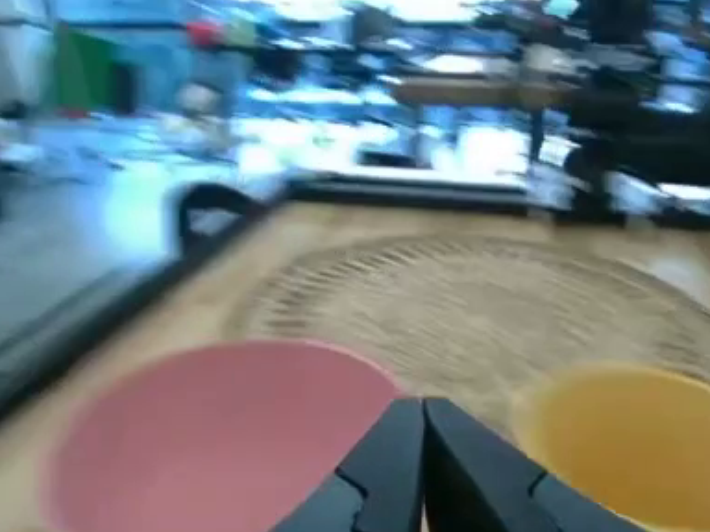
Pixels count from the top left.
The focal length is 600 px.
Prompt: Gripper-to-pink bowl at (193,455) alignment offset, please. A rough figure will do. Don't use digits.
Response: Left by ten centimetres and down by ten centimetres

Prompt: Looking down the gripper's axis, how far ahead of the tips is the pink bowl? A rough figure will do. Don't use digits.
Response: Sixteen centimetres

